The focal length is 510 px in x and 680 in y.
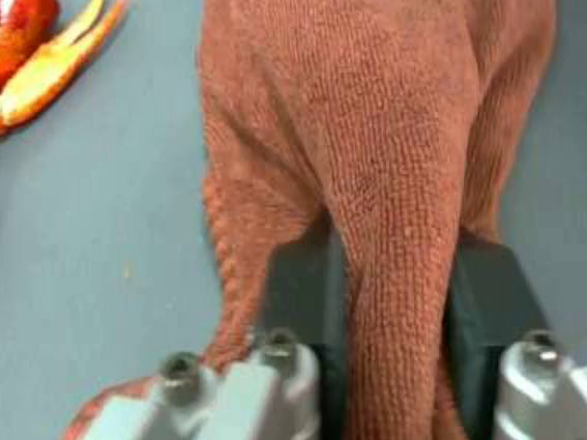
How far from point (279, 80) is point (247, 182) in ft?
0.075

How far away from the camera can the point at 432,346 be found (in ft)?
0.309

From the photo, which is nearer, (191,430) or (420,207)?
(191,430)

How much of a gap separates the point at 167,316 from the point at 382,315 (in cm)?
7.0

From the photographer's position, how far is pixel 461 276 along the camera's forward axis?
10.0 centimetres

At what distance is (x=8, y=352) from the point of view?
15.0cm

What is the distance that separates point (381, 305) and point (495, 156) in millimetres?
59

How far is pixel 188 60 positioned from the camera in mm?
197

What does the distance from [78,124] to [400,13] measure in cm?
12.2

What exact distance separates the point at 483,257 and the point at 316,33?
0.062 meters

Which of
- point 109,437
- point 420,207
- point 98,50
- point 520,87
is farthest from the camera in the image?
point 98,50

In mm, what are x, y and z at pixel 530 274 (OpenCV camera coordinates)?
(62, 11, 127)

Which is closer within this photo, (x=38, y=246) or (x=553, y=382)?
(x=553, y=382)

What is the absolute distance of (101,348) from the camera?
0.471 ft

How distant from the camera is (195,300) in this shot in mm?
143

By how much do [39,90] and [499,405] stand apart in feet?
0.590

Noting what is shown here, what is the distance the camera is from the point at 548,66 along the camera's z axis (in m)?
0.156

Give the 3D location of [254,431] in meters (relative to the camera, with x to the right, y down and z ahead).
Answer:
(-0.005, 0.021, 0.066)

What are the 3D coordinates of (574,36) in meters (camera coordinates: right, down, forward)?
(0.095, -0.046, 0.162)

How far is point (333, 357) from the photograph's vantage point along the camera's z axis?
8.6cm

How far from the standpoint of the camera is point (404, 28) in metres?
0.126

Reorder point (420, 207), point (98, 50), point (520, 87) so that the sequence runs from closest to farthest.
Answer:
point (420, 207), point (520, 87), point (98, 50)

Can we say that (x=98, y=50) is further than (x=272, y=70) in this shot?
Yes
